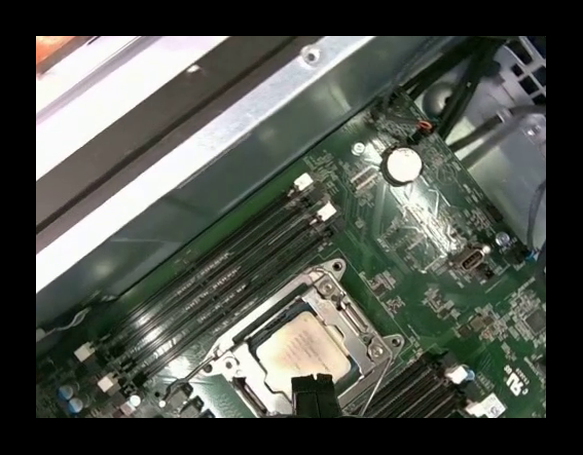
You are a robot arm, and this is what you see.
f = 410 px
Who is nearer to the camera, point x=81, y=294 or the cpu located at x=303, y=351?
point x=81, y=294

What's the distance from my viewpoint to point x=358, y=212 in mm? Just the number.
238

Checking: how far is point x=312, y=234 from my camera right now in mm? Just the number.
234

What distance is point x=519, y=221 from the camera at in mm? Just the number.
255

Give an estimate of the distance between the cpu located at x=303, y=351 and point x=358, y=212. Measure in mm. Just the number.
85

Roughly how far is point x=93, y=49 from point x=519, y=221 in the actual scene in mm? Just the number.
290

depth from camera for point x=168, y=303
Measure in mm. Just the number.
229

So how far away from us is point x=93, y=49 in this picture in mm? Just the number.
258

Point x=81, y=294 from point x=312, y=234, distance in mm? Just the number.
121

